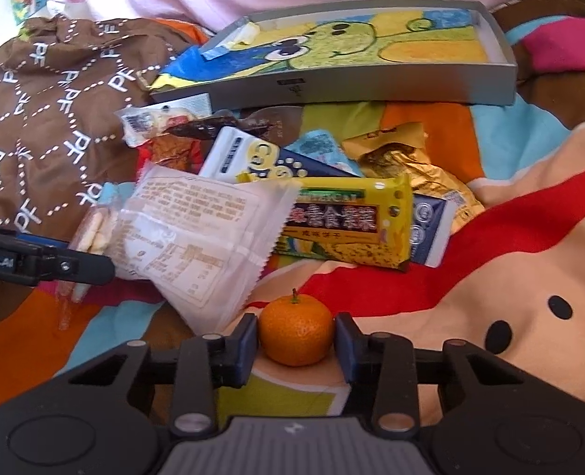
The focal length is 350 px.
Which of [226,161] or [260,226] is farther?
[226,161]

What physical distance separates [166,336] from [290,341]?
0.266ft

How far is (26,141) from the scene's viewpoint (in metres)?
0.29

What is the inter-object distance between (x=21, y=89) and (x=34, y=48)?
6.6 centimetres

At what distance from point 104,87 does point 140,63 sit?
0.174 ft

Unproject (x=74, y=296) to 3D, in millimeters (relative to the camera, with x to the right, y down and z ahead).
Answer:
(-157, 42, 212)

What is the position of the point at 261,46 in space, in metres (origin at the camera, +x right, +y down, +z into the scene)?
(-0.044, -0.266, 0.431)

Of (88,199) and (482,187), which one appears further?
(88,199)

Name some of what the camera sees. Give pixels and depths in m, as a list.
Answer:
- yellow snack bar packet (348, 218): 0.197 m
- small orange mandarin (295, 329): 0.131 m

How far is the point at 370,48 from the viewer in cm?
34.0

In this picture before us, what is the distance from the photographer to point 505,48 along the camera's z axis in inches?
8.96

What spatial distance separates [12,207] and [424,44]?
18.16 inches

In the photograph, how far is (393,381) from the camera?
7.1cm

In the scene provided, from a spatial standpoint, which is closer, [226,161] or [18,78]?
[226,161]

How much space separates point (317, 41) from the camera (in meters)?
0.39

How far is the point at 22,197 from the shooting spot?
25.9 cm

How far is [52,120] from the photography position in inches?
12.13

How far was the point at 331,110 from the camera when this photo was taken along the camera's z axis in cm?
27.9
